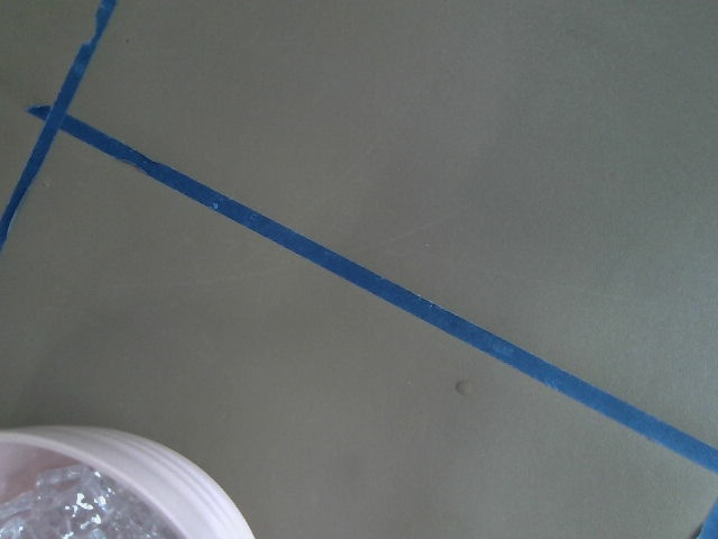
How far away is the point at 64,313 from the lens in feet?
0.966

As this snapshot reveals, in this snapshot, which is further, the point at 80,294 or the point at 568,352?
the point at 80,294

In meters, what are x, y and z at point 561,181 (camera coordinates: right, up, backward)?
(0.098, 0.042, -0.252)

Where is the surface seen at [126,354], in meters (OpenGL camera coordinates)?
(-0.130, -0.048, -0.287)

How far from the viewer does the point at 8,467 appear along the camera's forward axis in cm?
26.0

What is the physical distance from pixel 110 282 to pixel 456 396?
198mm

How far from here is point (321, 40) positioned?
0.273 meters

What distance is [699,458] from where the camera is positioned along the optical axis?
9.41 inches

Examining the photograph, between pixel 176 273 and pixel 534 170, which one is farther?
pixel 176 273

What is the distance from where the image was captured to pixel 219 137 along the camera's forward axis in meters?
0.281

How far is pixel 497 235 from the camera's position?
25.6 cm

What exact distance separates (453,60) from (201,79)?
13.6 cm

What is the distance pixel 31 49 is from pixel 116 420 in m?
0.220

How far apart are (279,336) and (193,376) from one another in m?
0.053

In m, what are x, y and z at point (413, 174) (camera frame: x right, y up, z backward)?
(0.027, 0.047, -0.264)

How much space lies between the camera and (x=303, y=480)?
26.9cm

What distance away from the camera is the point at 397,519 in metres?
0.261

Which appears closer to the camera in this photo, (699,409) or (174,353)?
(699,409)

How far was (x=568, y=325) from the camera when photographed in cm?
25.0

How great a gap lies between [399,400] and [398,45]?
0.181 metres

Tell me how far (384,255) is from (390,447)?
0.097 m
